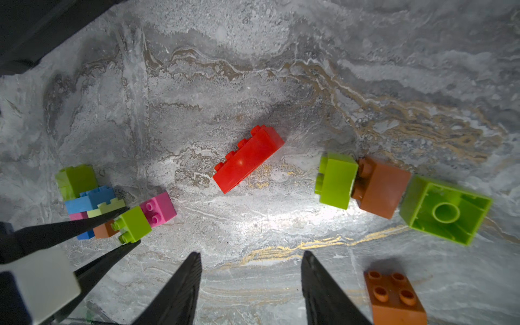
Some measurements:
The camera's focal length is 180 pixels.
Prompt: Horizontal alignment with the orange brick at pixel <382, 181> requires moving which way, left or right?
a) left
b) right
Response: b)

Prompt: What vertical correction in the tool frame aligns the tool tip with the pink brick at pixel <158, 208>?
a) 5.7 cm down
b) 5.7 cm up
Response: a)

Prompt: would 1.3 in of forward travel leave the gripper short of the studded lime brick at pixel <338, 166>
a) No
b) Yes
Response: b)

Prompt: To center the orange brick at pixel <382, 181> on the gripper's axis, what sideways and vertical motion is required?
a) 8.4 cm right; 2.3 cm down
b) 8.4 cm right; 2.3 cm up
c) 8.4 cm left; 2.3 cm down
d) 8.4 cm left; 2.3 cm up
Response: b)

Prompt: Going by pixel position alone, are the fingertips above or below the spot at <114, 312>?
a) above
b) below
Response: a)

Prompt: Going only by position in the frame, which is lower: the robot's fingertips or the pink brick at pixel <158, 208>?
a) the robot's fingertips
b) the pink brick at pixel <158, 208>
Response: a)

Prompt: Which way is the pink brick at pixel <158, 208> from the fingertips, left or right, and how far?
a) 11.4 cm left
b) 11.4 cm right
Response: a)

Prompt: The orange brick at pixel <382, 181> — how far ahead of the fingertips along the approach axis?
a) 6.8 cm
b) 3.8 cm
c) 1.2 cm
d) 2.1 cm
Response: b)

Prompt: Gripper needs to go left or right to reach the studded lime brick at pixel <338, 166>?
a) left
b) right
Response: b)

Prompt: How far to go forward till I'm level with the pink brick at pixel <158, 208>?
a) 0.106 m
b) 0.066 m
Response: a)

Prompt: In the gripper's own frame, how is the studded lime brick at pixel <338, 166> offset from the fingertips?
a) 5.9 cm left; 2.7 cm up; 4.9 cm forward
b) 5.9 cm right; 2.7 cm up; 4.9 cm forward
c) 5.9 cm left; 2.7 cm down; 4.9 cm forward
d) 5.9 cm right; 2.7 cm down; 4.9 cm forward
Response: b)

